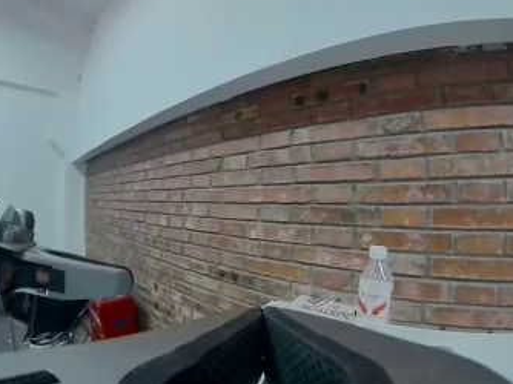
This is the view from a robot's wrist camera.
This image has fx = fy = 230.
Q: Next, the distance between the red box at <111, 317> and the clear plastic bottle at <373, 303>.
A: About 128.8 cm
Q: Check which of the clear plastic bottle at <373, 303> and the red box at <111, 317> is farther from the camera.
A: The red box
